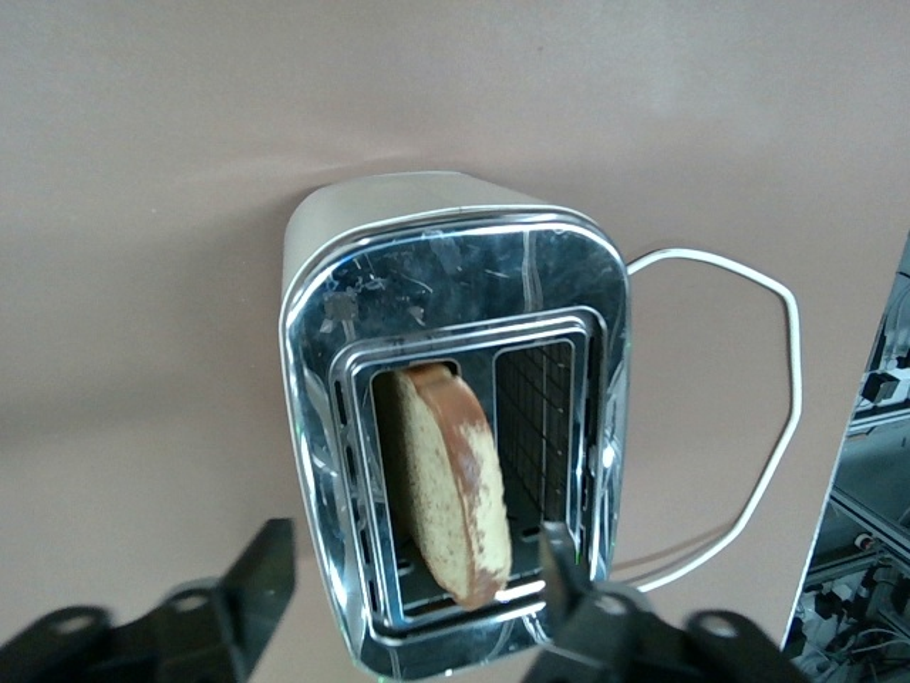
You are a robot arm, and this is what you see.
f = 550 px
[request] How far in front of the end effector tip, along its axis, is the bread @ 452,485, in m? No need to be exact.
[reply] 0.05 metres
